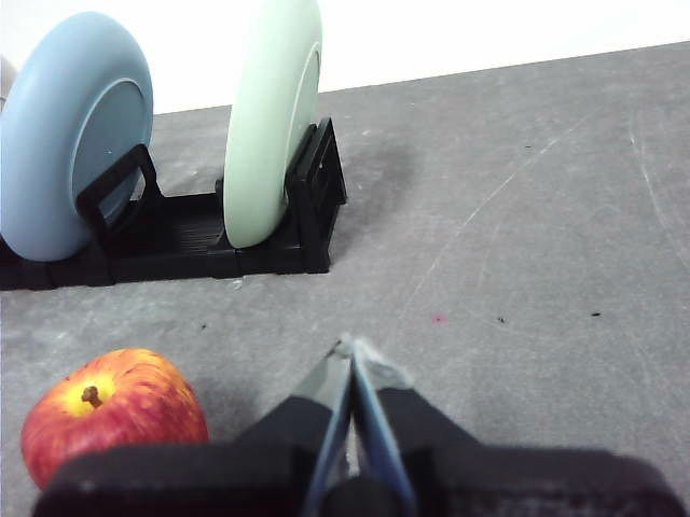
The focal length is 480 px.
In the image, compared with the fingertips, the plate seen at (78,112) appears higher.
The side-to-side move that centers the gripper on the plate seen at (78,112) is 18.2 cm to the left.
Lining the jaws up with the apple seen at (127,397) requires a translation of 9.3 cm to the left and 5.4 cm down.
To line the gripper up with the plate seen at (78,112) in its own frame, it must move 4.5 cm up.
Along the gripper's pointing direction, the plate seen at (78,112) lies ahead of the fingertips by 22.2 cm.
